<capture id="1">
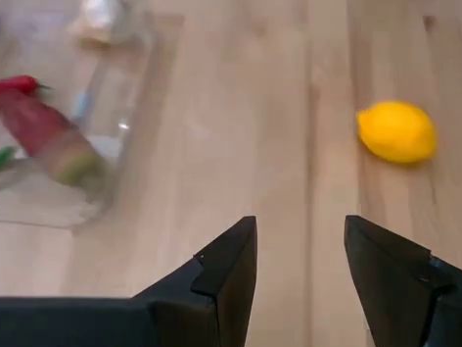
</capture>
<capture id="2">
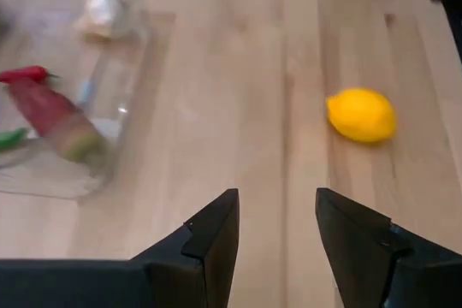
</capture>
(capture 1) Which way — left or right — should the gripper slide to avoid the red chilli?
Right
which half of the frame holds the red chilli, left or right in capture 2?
Left
